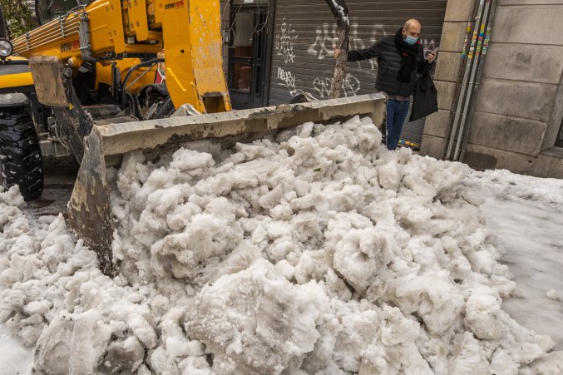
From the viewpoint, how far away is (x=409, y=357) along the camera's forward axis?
2.20 meters

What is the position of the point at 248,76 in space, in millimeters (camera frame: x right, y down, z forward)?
(-839, -2701, 10819)

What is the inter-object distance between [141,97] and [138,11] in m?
1.47

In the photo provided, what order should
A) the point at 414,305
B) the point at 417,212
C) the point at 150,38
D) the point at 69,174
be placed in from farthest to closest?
1. the point at 69,174
2. the point at 150,38
3. the point at 417,212
4. the point at 414,305

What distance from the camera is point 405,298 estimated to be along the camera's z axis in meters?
2.46

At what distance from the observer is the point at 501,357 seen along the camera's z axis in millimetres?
2378

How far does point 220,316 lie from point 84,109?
2.63 m

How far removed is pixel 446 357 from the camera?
2339 mm

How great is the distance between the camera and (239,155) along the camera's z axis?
3.19 m

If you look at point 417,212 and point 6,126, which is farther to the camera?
point 6,126

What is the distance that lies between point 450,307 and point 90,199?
90.8 inches

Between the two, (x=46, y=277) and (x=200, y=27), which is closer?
(x=46, y=277)

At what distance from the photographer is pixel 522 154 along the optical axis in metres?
6.56

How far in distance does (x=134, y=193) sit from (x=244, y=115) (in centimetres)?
103

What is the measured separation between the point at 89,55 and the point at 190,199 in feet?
9.05

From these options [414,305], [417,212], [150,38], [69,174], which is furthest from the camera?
[69,174]

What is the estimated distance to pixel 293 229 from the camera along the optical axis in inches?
109

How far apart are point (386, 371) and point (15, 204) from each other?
3.71 m

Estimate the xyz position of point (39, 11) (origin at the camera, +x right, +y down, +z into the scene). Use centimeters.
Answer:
(-329, -239, 584)

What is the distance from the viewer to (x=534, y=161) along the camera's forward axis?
6.50m

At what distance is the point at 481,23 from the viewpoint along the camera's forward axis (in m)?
6.57

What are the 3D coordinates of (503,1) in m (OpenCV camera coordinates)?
(3.01, -2.53, 6.42)

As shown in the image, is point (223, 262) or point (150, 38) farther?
point (150, 38)
